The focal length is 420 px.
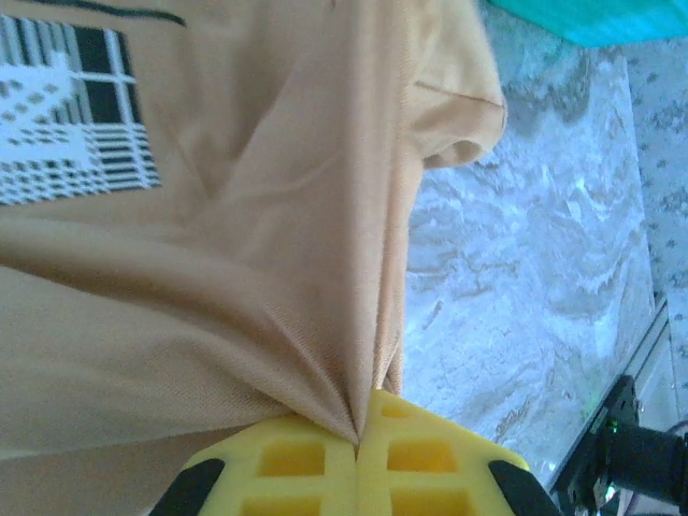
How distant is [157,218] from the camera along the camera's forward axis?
0.489 feet

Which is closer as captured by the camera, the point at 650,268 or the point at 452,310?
the point at 452,310

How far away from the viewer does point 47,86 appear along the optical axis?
131 mm

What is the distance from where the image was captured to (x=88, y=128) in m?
0.138

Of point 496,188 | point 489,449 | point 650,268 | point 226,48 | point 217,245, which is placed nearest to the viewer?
point 489,449

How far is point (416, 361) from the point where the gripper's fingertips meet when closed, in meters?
0.159

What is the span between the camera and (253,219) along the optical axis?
0.149 metres

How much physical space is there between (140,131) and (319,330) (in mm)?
105

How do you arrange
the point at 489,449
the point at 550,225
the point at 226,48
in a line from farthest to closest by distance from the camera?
the point at 550,225
the point at 226,48
the point at 489,449

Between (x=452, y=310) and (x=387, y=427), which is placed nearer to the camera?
(x=387, y=427)

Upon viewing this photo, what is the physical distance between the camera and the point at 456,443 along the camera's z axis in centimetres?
6.8

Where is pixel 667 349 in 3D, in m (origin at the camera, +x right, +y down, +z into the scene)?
(0.475, 0.136, 0.623)

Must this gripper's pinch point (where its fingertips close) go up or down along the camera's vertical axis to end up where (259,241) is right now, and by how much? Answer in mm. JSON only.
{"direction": "up", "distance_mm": 41}

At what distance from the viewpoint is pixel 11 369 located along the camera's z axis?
0.361 feet

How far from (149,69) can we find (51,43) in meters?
0.030

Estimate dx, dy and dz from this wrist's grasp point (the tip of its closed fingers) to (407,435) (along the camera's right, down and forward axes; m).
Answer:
(0.009, -0.005, -0.022)

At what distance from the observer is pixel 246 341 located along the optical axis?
0.102 m

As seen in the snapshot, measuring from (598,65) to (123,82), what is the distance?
0.490 meters

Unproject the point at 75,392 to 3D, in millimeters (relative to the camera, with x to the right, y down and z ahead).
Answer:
(-73, 36, 111)

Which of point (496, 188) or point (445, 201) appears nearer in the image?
point (445, 201)

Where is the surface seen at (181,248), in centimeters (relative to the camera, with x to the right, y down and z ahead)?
(-5.6, -0.3, 14.1)

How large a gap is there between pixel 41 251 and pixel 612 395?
526mm

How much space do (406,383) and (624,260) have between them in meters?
0.399

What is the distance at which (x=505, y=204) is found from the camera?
0.317 metres

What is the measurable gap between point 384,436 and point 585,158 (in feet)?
1.451

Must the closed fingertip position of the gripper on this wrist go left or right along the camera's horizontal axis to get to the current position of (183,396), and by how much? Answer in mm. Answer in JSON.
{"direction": "left", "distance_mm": 42}

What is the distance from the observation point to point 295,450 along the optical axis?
0.071 meters
